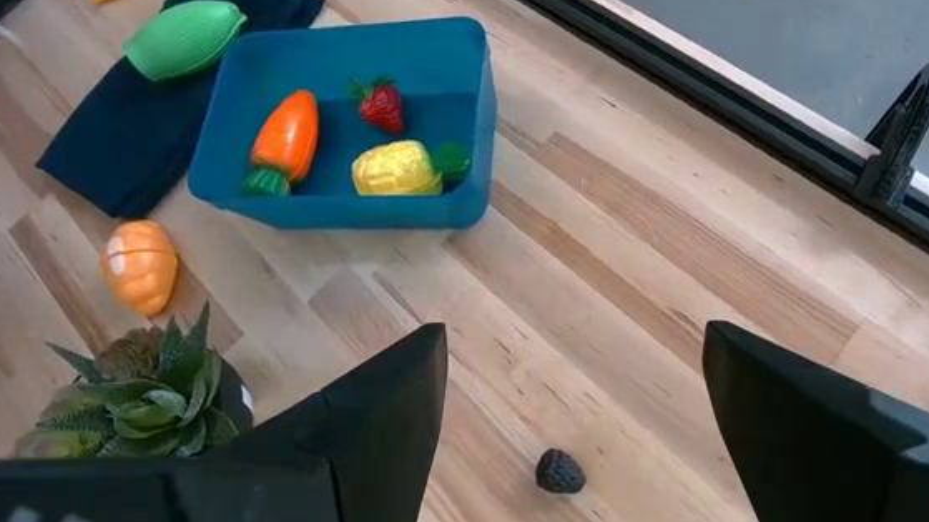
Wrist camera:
### aligned with the small strawberry at column 381, row 98 within 2 inches?
[A] No
[B] Yes
A

### Side offset from my fingertips to the carrot at column 285, row 143?
[A] 7 inches left
[B] 7 inches right
A

### How far off is the dark berry at column 559, row 472 from whoever took this picture?
[A] 18 inches
[B] 11 inches
B

### how far do I still have to push forward to be even with the small strawberry at column 381, row 98
[A] 12 inches
[B] 25 inches
A

### Advance the TCP 7 inches along its approach direction: would it remain short of the carrot at column 285, row 143?
[A] No
[B] Yes
B

### What's the along-axis gap between the gripper tips and the blue tupperware at column 426, row 52?
[A] 12 inches
[B] 4 inches
[C] 20 inches
[D] 7 inches
A

